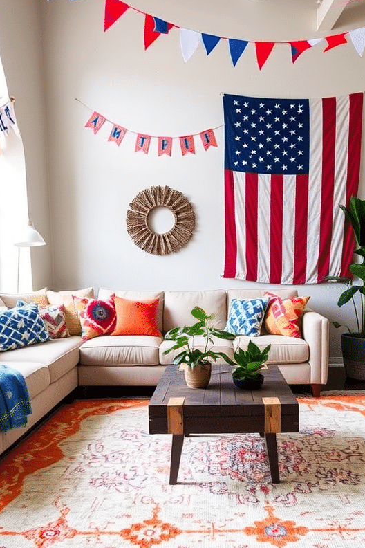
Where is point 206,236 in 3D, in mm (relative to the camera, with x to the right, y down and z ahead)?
(246, -360, 5112)

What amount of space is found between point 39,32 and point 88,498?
4474 mm

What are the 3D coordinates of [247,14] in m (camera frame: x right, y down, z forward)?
(0.63, -2.47, 4.99)

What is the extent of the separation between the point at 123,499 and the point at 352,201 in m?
3.43

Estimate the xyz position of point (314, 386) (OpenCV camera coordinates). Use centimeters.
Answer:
(107, 91, 399)

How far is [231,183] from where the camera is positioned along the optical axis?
5.04 m

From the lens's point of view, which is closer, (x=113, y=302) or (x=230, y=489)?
(x=230, y=489)

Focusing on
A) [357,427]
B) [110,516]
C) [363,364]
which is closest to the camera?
[110,516]

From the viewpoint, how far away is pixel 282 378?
3036 mm

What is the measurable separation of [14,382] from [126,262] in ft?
8.07

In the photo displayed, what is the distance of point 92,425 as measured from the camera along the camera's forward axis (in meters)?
3.44

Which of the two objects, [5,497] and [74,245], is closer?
[5,497]

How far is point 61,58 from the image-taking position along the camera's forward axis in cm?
519

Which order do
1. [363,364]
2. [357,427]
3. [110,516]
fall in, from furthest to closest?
1. [363,364]
2. [357,427]
3. [110,516]

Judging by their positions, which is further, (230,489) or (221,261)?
(221,261)

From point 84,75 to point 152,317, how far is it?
8.27 ft

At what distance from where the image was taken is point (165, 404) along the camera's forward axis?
2.54 meters

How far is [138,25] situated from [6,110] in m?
1.61

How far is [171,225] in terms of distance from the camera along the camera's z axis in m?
5.11

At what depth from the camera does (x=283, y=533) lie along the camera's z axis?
2.05 meters

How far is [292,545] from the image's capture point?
6.42 feet

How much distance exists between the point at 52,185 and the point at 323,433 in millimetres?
3598

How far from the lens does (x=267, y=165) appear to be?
5025 mm
